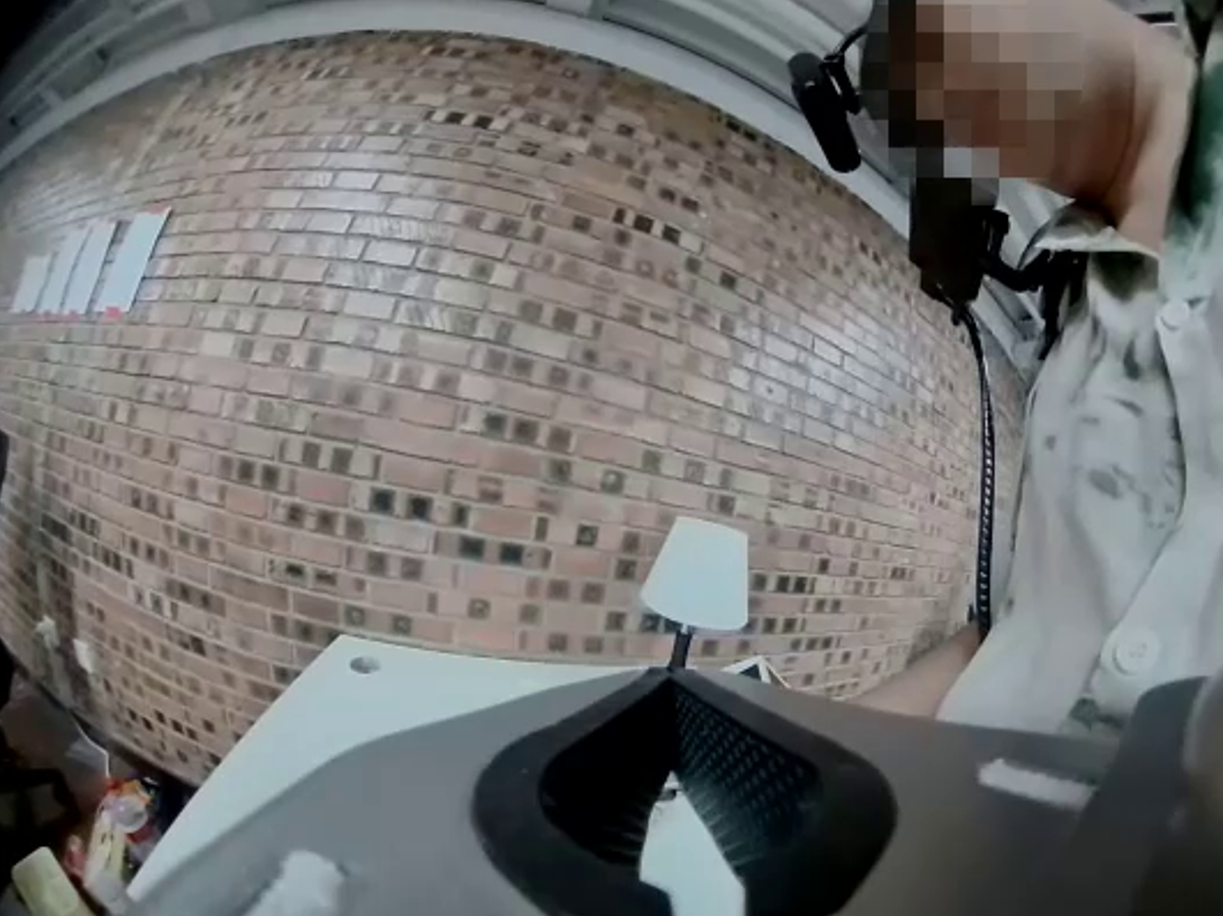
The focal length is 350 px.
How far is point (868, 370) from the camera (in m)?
0.943
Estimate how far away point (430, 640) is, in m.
0.590
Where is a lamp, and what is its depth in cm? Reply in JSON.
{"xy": [700, 575], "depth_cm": 60.5}
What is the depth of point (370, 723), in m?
0.357
